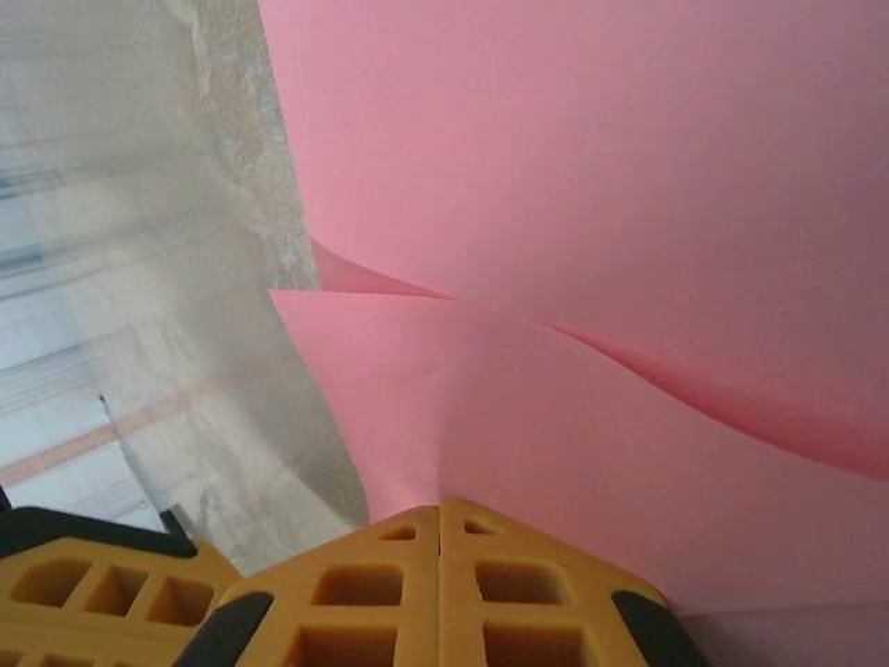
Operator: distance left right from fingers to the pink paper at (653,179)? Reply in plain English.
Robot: The arm's lateral step to align the jaws with the pink paper at (653,179) is 1.8cm to the right.
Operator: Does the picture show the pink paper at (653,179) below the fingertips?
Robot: No.
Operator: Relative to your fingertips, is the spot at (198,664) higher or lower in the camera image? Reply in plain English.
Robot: In the camera image, the spot at (198,664) appears lower than the fingertips.
